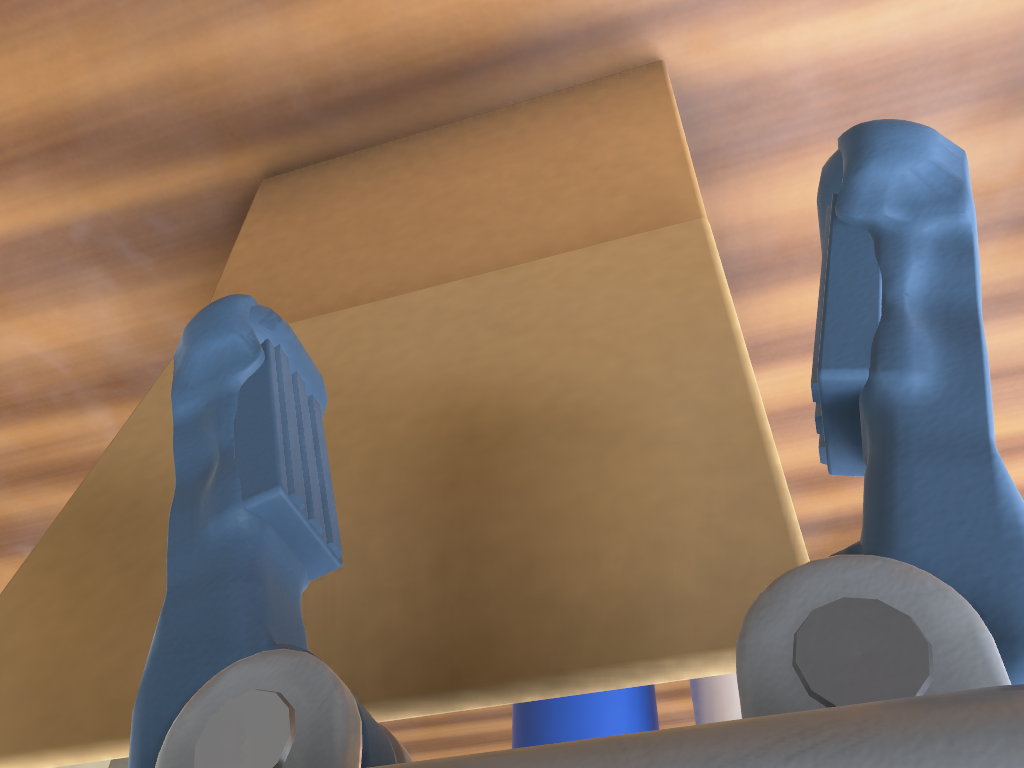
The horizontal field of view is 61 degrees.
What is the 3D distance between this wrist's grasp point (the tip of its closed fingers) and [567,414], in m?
0.044

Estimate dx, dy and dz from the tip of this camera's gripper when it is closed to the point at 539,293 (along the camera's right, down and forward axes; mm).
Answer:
(2, -6, 82)

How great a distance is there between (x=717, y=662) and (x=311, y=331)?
0.150m

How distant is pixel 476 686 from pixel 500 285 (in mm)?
118

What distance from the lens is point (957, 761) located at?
4.2 cm

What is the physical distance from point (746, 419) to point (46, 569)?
13.7 centimetres

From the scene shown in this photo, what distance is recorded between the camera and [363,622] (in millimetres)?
132

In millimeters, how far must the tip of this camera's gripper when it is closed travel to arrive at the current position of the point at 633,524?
40

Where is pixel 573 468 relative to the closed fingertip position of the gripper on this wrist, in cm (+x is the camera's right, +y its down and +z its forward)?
(0.6, 2.9, 2.5)

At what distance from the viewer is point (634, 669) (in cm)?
11.0

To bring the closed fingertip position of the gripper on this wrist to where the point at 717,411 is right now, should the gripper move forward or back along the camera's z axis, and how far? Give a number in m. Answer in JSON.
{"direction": "forward", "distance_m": 0.025}

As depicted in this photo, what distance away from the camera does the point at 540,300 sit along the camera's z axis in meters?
0.201

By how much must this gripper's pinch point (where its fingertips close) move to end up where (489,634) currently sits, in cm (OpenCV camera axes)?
(-0.8, 5.0, 0.0)

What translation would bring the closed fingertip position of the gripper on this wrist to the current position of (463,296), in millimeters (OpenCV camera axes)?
(-17, -6, 93)

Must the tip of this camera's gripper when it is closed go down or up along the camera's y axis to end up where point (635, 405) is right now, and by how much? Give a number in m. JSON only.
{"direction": "down", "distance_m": 0.019}

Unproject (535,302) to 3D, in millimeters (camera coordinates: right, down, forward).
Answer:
(5, -19, 201)

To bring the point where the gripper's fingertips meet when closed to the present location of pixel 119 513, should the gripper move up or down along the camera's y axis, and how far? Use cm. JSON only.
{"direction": "down", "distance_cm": 4.2}

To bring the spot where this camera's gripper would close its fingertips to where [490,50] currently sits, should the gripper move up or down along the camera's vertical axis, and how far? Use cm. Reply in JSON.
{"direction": "up", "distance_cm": 9.4}

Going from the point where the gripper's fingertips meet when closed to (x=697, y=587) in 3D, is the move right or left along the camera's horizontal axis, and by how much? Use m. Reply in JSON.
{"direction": "right", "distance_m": 0.020}

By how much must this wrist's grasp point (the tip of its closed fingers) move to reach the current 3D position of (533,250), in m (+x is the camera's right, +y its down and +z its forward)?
(0.001, -0.020, 0.109)
